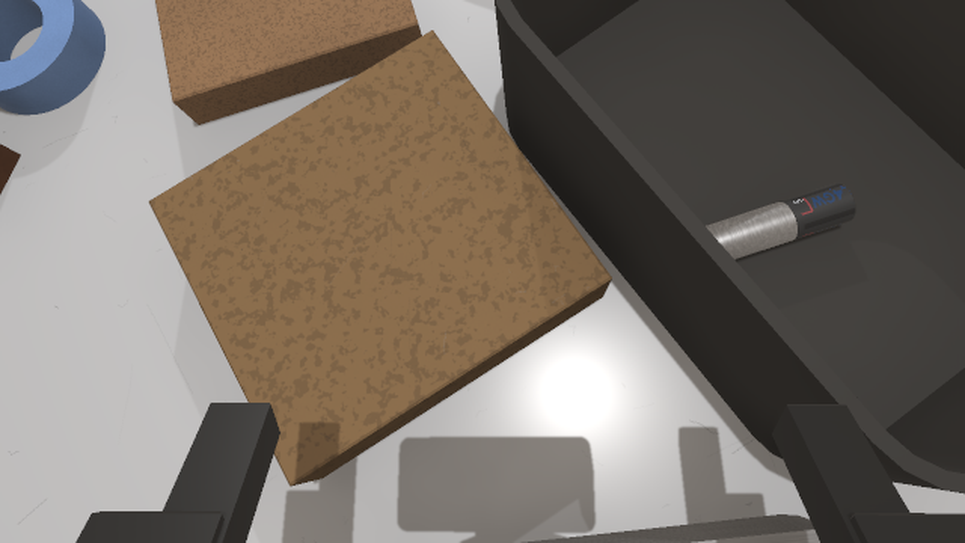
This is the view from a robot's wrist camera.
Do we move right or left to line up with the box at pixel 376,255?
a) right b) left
b)
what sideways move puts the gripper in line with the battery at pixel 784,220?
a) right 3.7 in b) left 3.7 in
a)
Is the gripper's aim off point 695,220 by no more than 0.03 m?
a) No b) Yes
a)
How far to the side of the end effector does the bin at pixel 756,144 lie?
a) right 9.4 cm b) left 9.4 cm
a)
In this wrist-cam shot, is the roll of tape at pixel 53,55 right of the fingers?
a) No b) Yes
a)
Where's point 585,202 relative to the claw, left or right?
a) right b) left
a)
